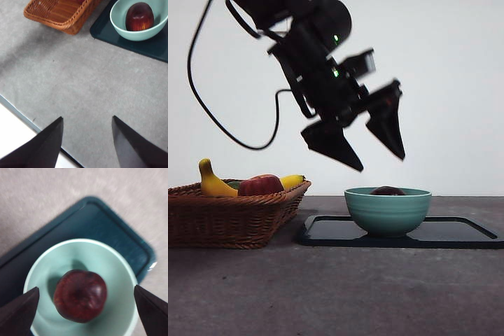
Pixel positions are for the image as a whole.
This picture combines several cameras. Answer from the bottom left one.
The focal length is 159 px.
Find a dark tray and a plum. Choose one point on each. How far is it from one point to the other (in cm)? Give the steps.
Dark tray: at (112, 232), depth: about 27.4 cm
Plum: at (80, 295), depth: about 17.5 cm
Offset across the image: about 9.7 cm
Depth offset = 27.4 - 17.5 = 9.9 cm
Straight-line distance = sqrt(offset across the image^2 + depth offset^2) = sqrt(9.7^2 + 9.9^2) = 13.9 cm
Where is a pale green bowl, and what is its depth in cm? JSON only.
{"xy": [117, 269], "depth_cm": 20.8}
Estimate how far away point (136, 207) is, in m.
0.307
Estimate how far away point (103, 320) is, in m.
0.207
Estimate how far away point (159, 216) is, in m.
0.312
